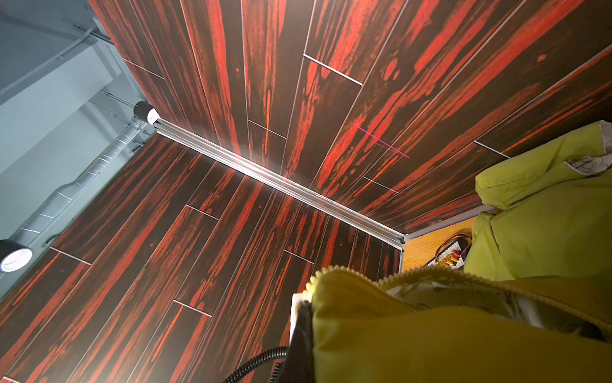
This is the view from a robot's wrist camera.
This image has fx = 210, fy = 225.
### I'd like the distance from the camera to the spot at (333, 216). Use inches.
I'd say 30.9 inches.

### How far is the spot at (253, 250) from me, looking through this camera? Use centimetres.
Somewhere near 66.9 centimetres.

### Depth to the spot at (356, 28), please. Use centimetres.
About 30.2 centimetres from the camera.

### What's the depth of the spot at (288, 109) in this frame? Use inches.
About 18.5 inches from the camera.

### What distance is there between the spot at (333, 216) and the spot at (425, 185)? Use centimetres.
roughly 34.0 centimetres

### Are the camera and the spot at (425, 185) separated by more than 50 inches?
no

